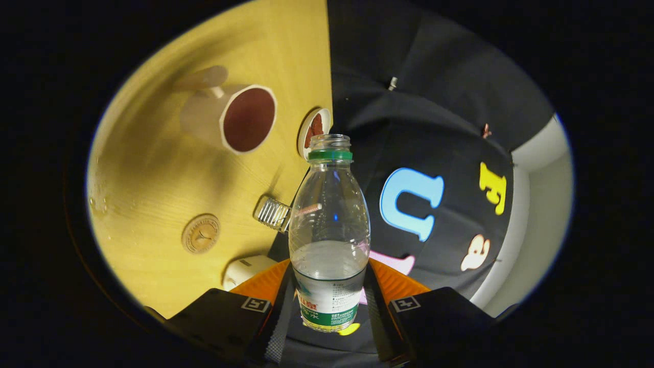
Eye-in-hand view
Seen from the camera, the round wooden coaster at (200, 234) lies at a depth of 24.0 centimetres.
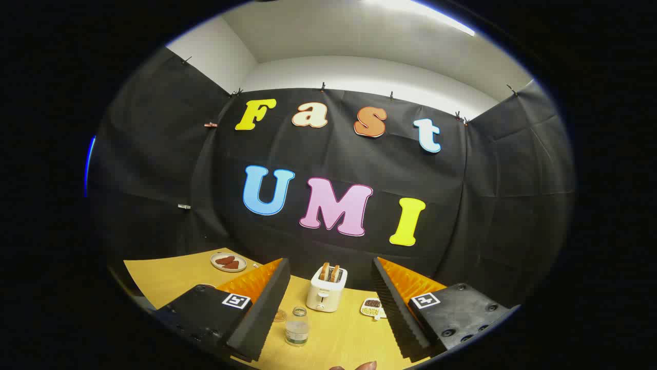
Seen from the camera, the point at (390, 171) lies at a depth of 87.3 centimetres.
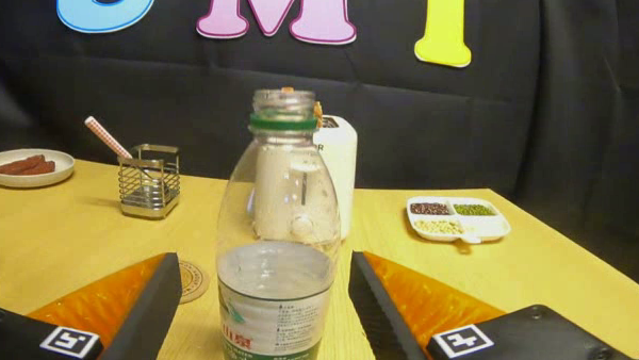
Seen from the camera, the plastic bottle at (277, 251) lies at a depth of 14.5 centimetres.
